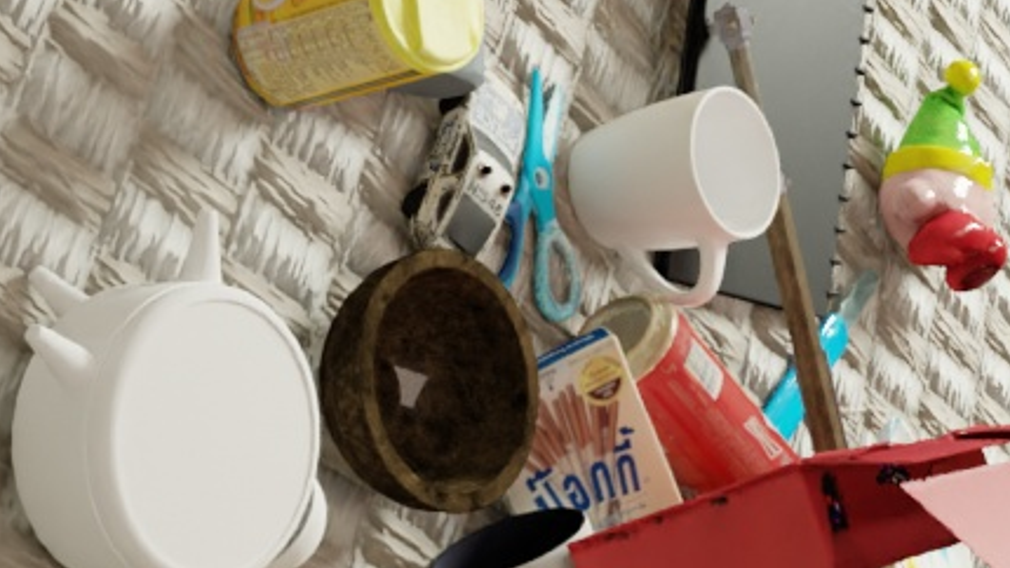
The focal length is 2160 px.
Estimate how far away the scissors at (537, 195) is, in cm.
112.0
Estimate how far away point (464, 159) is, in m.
1.05
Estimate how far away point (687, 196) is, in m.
1.11
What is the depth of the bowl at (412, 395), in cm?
99.7
